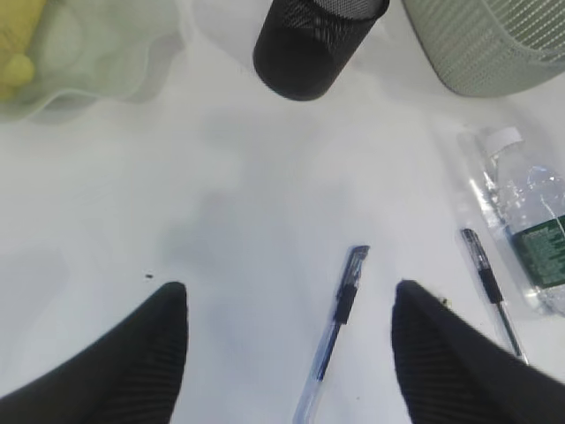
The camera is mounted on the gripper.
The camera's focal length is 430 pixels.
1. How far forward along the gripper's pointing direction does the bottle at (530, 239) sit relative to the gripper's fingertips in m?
About 0.25 m.
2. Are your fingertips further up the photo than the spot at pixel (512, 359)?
Yes.
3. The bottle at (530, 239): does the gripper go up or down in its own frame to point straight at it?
Down.
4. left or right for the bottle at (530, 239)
Right.
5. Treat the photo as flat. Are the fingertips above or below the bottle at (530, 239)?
Below.
